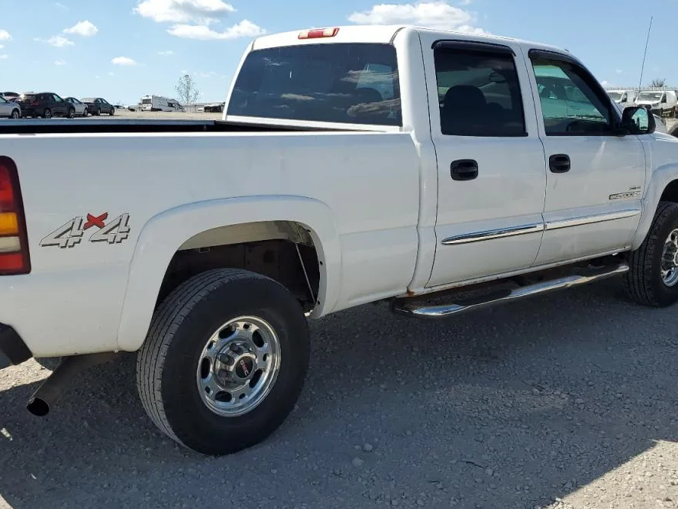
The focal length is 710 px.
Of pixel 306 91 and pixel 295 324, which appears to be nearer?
pixel 295 324

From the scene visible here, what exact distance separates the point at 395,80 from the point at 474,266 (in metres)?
1.15

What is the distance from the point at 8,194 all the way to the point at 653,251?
4.73m

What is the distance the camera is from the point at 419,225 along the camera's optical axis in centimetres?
375

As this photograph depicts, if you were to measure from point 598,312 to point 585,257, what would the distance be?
0.79 meters

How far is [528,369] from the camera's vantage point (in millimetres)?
4462

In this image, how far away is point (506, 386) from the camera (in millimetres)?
4201

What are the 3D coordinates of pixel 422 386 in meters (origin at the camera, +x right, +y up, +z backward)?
(0.48, -0.76, -4.15)

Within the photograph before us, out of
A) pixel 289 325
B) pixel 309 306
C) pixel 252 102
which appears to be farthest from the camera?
pixel 252 102

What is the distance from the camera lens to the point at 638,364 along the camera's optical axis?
4.59 meters

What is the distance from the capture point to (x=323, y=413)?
12.3ft

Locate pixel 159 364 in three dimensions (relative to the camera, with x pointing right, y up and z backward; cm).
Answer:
(-75, -46, -294)

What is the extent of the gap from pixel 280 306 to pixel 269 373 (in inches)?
13.4

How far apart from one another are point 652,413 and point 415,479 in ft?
5.01

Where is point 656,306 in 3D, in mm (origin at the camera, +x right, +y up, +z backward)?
(2489, -409, -5783)

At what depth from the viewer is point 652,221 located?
5522 millimetres

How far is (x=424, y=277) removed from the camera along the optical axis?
390 centimetres

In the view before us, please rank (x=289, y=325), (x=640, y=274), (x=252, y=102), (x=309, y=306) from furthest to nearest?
1. (x=640, y=274)
2. (x=252, y=102)
3. (x=309, y=306)
4. (x=289, y=325)

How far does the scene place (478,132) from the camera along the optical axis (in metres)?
4.09

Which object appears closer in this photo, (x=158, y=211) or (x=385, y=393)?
(x=158, y=211)

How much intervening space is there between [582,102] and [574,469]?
8.83 feet

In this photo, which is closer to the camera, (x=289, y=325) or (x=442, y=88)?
(x=289, y=325)

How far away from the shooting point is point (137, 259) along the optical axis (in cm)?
278
